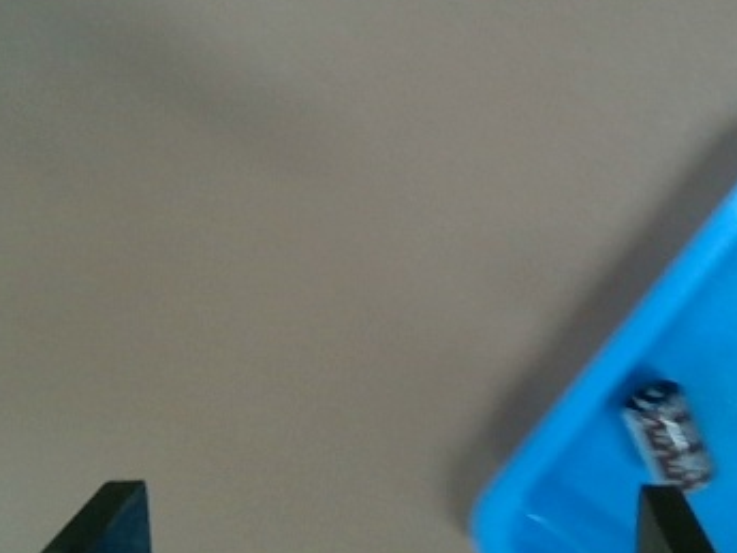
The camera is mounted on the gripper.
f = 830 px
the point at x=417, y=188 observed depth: 38.6 cm.
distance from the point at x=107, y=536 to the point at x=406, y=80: 27.3 cm.
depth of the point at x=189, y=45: 38.1 cm.
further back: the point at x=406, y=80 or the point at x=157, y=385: The point at x=157, y=385.
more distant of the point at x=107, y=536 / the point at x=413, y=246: The point at x=413, y=246.
